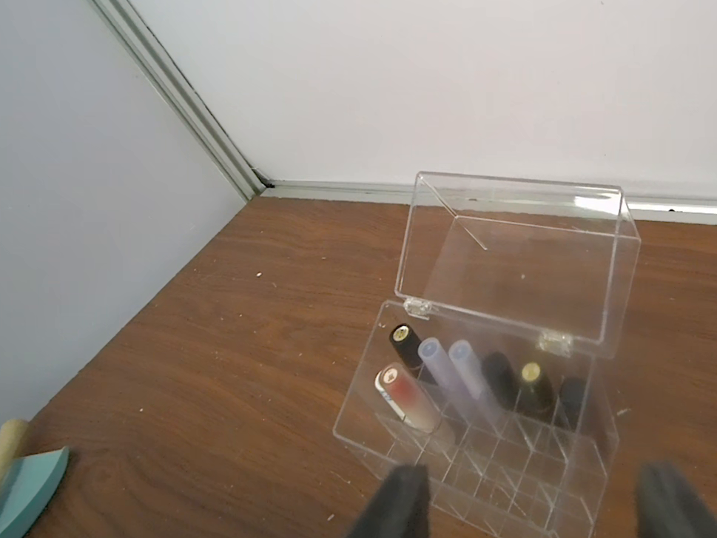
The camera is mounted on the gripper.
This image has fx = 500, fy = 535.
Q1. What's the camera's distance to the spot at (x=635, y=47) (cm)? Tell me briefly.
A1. Estimated at 36.1 cm.

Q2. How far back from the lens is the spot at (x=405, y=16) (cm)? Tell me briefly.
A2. Roughly 48.6 cm.

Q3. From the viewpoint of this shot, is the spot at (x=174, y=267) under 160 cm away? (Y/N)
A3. Y

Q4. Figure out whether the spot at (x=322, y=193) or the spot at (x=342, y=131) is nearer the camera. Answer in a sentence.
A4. The spot at (x=342, y=131) is nearer the lens.

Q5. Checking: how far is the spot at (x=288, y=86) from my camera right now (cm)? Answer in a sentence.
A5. I'd say 68.0 cm.

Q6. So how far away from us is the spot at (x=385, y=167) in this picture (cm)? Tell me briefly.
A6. Roughly 68.9 cm from the viewpoint.

